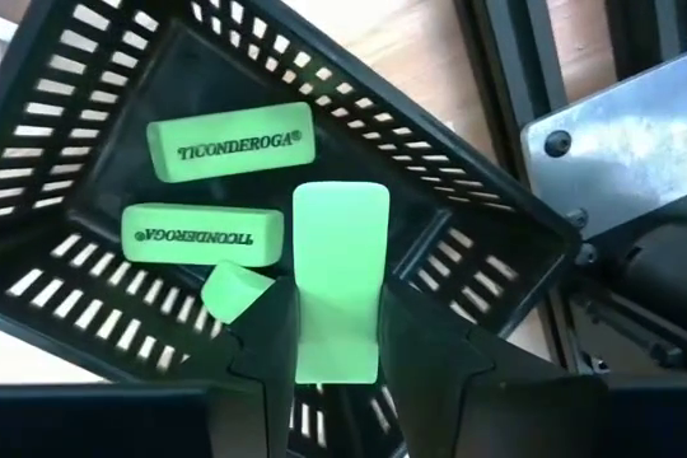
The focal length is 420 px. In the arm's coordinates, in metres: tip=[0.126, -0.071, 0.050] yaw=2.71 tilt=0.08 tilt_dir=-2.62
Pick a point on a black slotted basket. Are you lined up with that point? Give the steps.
Black slotted basket: pixel (118, 64)
Spot straight below the gripper: (344, 297)
Error right in the image ≈ -0.067 m
Error up in the image ≈ 0.059 m
Image right, in the arm's axes = (cos(yaw), sin(yaw)) = (cos(2.71), sin(2.71)) = (-0.908, 0.418)
Image up, in the arm's axes = (-sin(yaw), cos(yaw)) = (-0.418, -0.908)
Move = error right × image right + error up × image up = -0.067 × (-0.908, 0.418) + 0.059 × (-0.418, -0.908) = (0.036, -0.082) m
New position = tip + move = (0.126, -0.071) + (0.036, -0.082) = (0.162, -0.153) m
Length of the move = √(0.036² + (-0.082)²) = 0.090 m
Lined up (within 0.02 m)? 0.090 ≥ 0.02, so no
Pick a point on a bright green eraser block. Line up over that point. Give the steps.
Bright green eraser block: pixel (339, 209)
Spot straight below the gripper: (344, 297)
Error right in the image ≈ -0.003 m
Error up in the image ≈ 0.025 m
Image right, in the arm's axes = (cos(yaw), sin(yaw)) = (cos(2.71), sin(2.71)) = (-0.908, 0.418)
Image up, in the arm's axes = (-sin(yaw), cos(yaw)) = (-0.418, -0.908)
Move = error right × image right + error up × image up = -0.003 × (-0.908, 0.418) + 0.025 × (-0.418, -0.908) = (-0.008, -0.024) m
New position = tip + move = (0.126, -0.071) + (-0.008, -0.024) = (0.118, -0.095) m
Length of the move = √((-0.008)² + (-0.024)²) = 0.025 m
Already lined up (within 0.02 m)? 0.025 ≥ 0.02, so no
